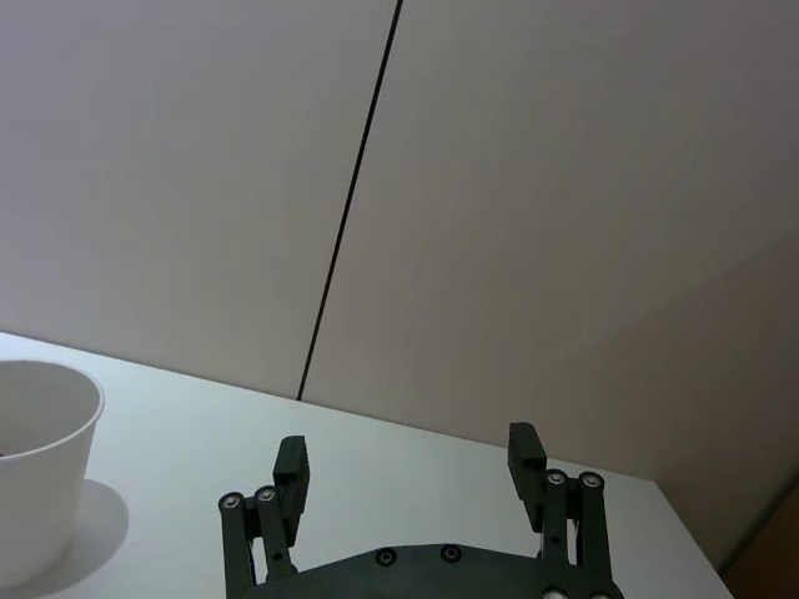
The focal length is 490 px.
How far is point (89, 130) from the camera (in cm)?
40.5
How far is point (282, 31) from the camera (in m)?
0.373
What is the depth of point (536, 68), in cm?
37.7
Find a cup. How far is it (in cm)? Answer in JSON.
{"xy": [38, 474], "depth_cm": 24.5}
